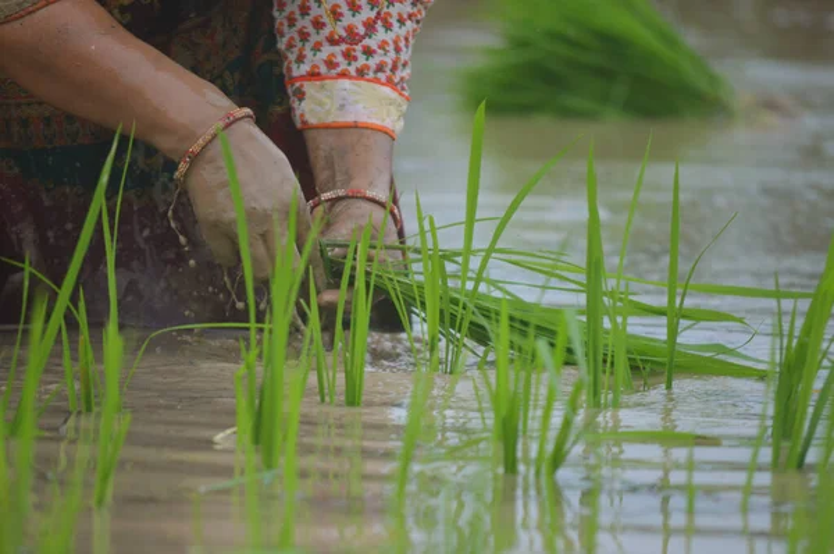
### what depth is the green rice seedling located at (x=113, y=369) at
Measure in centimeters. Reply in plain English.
Looking through the camera, the green rice seedling located at (x=113, y=369) is about 112.2 cm away.

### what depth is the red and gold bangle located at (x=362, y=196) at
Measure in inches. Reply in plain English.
The red and gold bangle located at (x=362, y=196) is at a depth of 59.9 in.

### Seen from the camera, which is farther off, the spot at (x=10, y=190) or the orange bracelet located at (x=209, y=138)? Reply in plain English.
Between the spot at (x=10, y=190) and the orange bracelet located at (x=209, y=138), the object deeper in the scene is the spot at (x=10, y=190).

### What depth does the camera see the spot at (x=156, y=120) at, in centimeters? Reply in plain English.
The spot at (x=156, y=120) lies at roughly 138.2 cm from the camera.

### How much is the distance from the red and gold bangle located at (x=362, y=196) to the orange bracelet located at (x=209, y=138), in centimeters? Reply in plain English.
The distance from the red and gold bangle located at (x=362, y=196) to the orange bracelet located at (x=209, y=138) is 18.1 cm.

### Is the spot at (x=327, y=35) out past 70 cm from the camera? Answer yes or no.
Yes.

